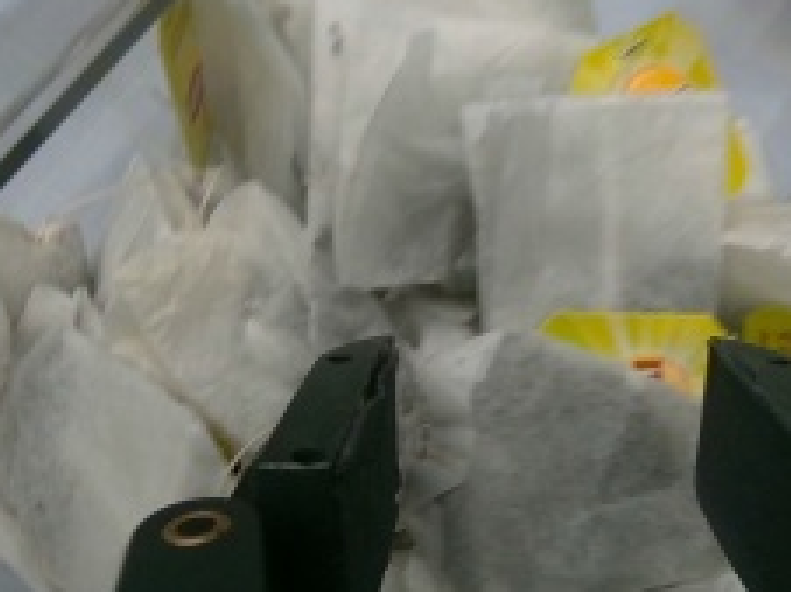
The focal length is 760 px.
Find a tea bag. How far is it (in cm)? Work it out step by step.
Pixel: (596, 169)
Edges: (594, 98), (611, 311)
Span in the image = sqrt((611 - 594)**2 + (311 - 98)**2) = 214 px
Real span ~ 3.2 cm
Depth = focal length * real span / span in the image = 760 * 3.2 / 214 = 11.4 cm
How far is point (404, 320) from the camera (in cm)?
11.9
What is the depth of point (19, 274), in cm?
12.3
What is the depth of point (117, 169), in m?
0.199
